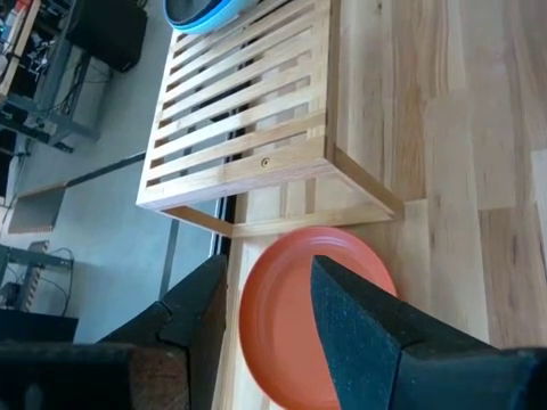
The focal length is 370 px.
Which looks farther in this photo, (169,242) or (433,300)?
(169,242)

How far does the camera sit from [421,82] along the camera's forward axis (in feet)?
1.458

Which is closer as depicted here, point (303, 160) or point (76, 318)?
point (303, 160)

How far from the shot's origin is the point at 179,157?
1.349 feet

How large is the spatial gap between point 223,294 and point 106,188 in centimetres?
307.2

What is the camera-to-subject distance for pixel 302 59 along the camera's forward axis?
1.077ft

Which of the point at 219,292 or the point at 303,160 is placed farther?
the point at 303,160

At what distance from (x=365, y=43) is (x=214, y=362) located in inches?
20.60

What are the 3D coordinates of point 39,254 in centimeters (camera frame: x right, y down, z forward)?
(-188.8, 39.9, 279.3)

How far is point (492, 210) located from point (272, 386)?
0.941 feet

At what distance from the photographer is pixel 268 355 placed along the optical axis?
1.426 feet

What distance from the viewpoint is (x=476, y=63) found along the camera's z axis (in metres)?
0.411

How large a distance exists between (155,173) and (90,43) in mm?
3525

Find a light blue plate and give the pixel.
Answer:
(204, 13)

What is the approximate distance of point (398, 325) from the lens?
68mm

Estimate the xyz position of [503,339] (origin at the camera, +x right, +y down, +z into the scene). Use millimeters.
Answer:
(188, 111, 319)

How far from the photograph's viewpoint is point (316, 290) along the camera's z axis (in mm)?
99

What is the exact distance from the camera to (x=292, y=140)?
302 mm
